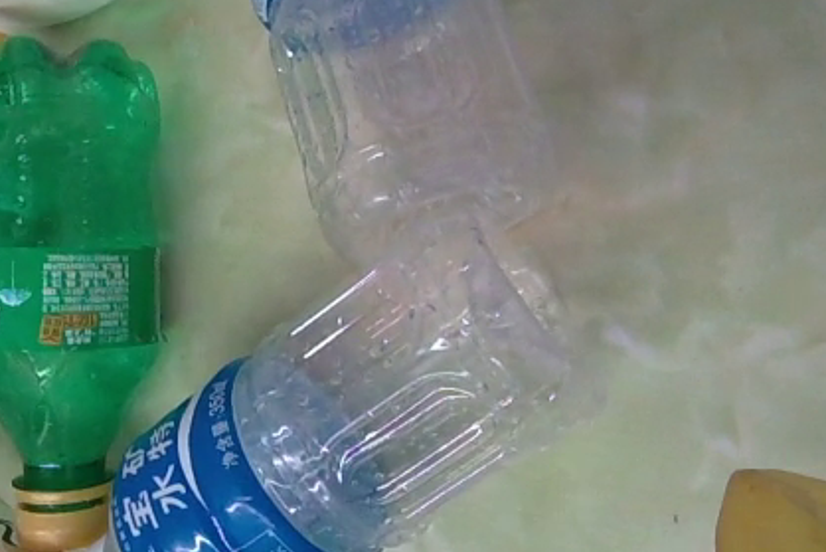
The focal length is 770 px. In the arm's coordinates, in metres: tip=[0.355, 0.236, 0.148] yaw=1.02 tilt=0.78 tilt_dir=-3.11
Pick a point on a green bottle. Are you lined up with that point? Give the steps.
Green bottle: pixel (64, 260)
Spot straight below the gripper: (519, 451)
Offset right in the image ≈ -0.132 m
Offset up in the image ≈ 0.052 m
Image right, in the arm's axes = (cos(yaw), sin(yaw)) = (cos(1.02), sin(1.02)) = (0.523, 0.852)
Image up, in the arm's axes = (-sin(yaw), cos(yaw)) = (-0.852, 0.523)
Move = offset right * image right + offset up * image up = -0.132 * (0.523, 0.852) + 0.052 * (-0.852, 0.523) = (-0.113, -0.085) m
New position = tip + move = (0.355, 0.236) + (-0.113, -0.085) = (0.242, 0.151) m
Length of the move = sqrt((-0.113)^2 + (-0.085)^2) = 0.141 m
Lined up (within 0.02 m)? 0.141 >= 0.02, so no
